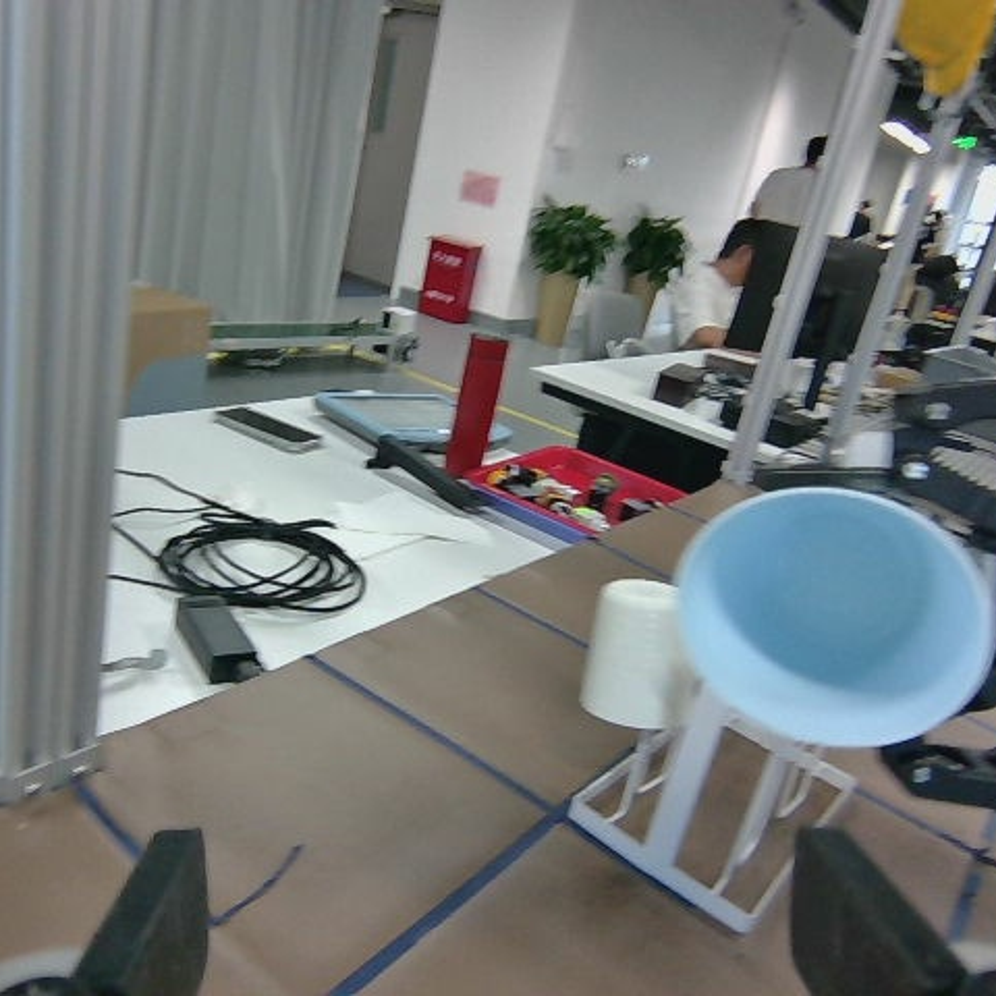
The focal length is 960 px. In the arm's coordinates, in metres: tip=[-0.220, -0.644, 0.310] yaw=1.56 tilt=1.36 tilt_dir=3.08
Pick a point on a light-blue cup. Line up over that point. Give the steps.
Light-blue cup: pixel (837, 617)
Spot straight below the gripper: below the image
Offset right in the image ≈ 0.139 m
Offset up in the image ≈ 0.184 m
Image right, in the arm's axes = (cos(yaw), sin(yaw)) = (cos(1.56), sin(1.56)) = (0.011, 1.000)
Image up, in the arm's axes = (-sin(yaw), cos(yaw)) = (-1.000, 0.011)
Move = offset right * image right + offset up * image up = 0.139 * (0.011, 1.000) + 0.184 * (-1.000, 0.011) = (-0.182, 0.141) m
Goal = tip + move = (-0.220, -0.644) + (-0.182, 0.141) = (-0.402, -0.503) m
Distance to move = sqrt((-0.182)^2 + 0.141^2) = 0.230 m
Lined up to begin with (within 0.02 m)? 0.230 >= 0.02, so no
